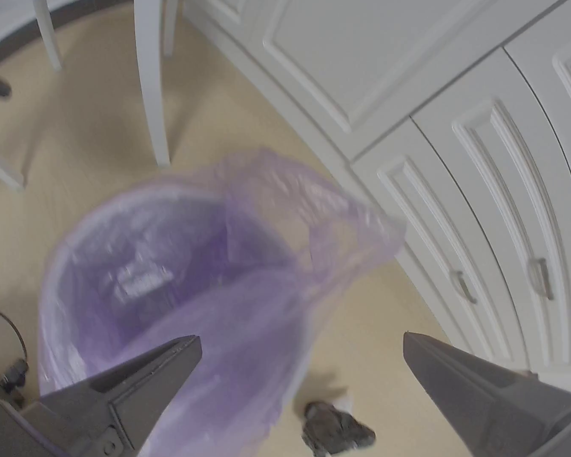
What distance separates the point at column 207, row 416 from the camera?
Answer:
Roughly 14.8 centimetres.
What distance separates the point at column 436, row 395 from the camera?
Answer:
Roughly 5.9 centimetres.
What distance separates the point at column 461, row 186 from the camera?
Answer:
Roughly 31.4 centimetres.
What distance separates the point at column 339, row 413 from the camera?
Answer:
Roughly 31.1 centimetres.
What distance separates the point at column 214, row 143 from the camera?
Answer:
Roughly 46.7 centimetres.
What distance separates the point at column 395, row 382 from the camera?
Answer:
Roughly 46.9 centimetres.
